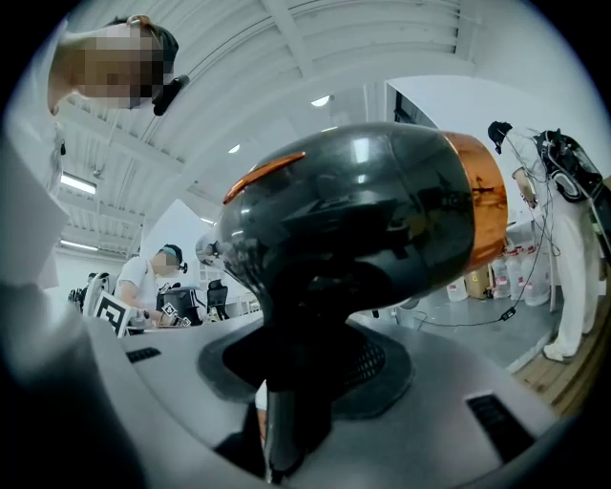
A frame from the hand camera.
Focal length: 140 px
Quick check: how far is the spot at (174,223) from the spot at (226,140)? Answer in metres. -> Roughly 3.12 metres
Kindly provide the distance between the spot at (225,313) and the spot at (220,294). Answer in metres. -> Roughly 0.35 metres
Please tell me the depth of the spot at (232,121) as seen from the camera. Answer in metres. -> Roughly 1.13 metres
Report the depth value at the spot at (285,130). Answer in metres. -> Roughly 4.26 metres
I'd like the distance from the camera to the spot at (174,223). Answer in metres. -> Roughly 2.96 metres
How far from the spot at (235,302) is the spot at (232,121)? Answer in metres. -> Roughly 4.45 metres
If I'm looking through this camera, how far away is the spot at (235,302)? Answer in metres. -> Roughly 3.97 metres
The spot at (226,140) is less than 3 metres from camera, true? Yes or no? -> Yes
